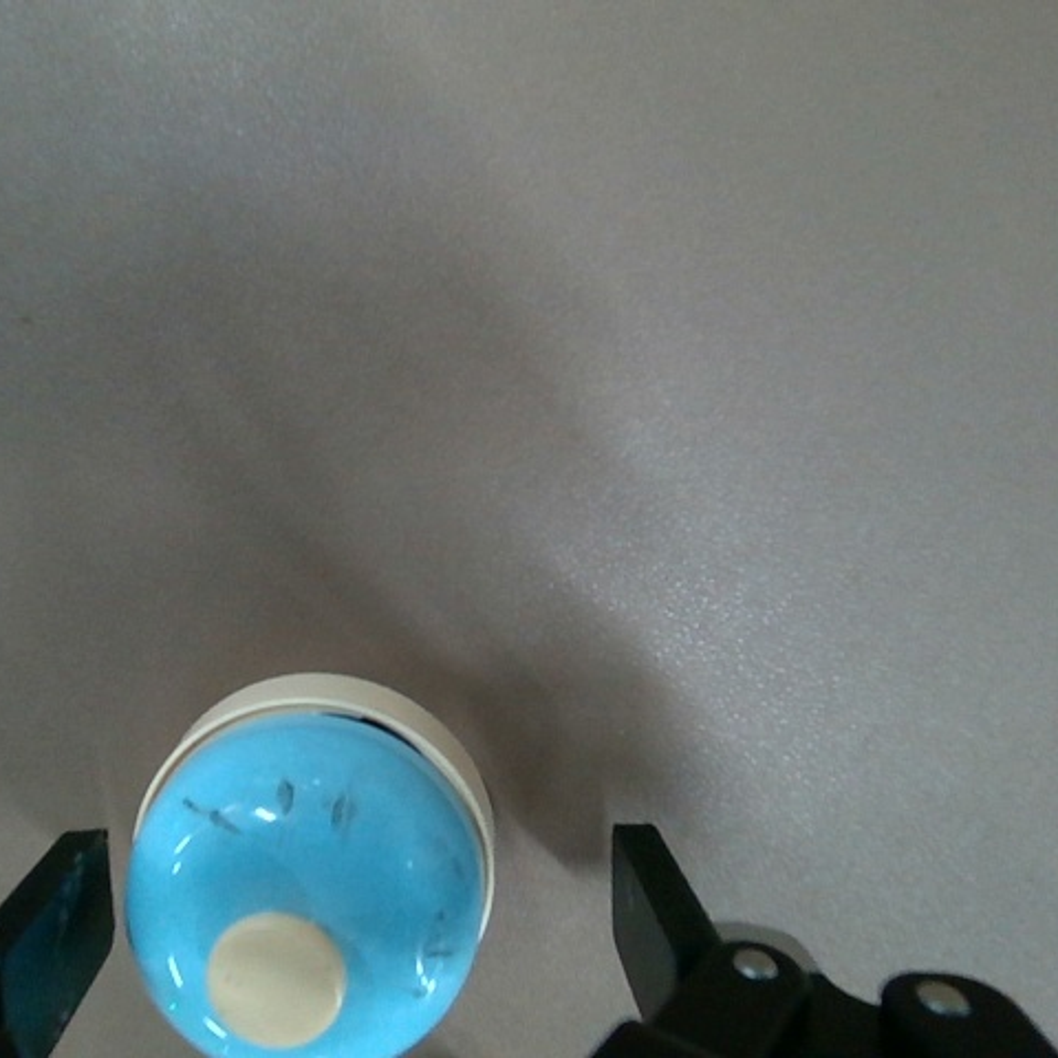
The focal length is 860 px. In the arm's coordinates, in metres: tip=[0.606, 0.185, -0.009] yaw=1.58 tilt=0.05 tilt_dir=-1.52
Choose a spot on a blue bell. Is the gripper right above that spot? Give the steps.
Blue bell: pixel (314, 871)
Spot straight below the gripper: (361, 842)
Gap right in the image ≈ -0.003 m
Gap up in the image ≈ 0.015 m (as if seen from straight overhead; perspective puts the point's pixel below the landing spot)
Image right, in the arm's axes = (cos(yaw), sin(yaw)) = (cos(1.58), sin(1.58)) = (-0.009, 1.000)
Image up, in the arm's axes = (-sin(yaw), cos(yaw)) = (-1.000, -0.009)
Move = gap right × image right + gap up × image up = -0.003 × (-0.009, 1.000) + 0.015 × (-1.000, -0.009) = (-0.015, -0.003) m
New position = tip + move = (0.606, 0.185) + (-0.015, -0.003) = (0.591, 0.182) m
Distance to move = √((-0.015)² + (-0.003)²) = 0.015 m
Lined up (within 0.02 m)? 0.015 < 0.02, so yes
